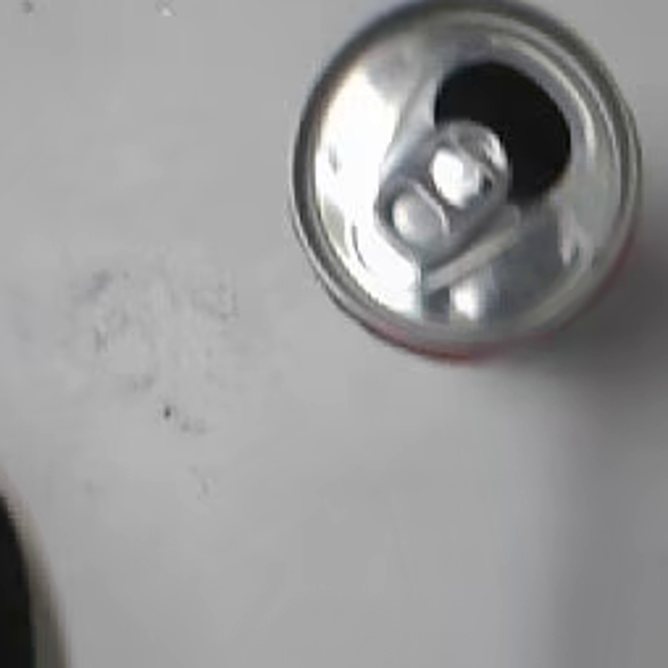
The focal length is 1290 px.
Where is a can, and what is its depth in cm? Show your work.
Location: (466, 156)
Endpoints: (386, 18), (544, 333)
Size in the image = √((544 − 386)² + (333 − 18)²) = 352 px
Actual size ≈ 5.3 cm
Distance from the camera = focal length × actual size / size in the image = 1290 × 5.3 / 352 = 19.4 cm
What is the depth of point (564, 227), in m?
0.193
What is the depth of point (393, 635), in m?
0.329
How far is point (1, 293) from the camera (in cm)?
34.3
